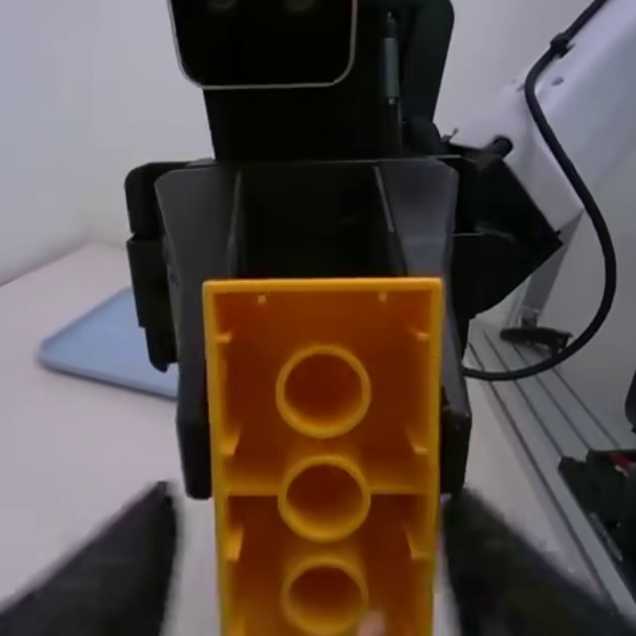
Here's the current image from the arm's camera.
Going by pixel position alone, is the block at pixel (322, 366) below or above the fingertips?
above
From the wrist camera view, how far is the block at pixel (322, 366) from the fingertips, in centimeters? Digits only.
2.9
